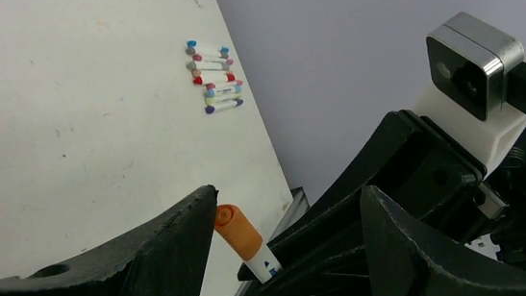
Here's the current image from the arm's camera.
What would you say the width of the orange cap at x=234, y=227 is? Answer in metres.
0.011 metres
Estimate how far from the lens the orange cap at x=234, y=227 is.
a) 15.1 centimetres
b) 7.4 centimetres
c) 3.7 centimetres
a
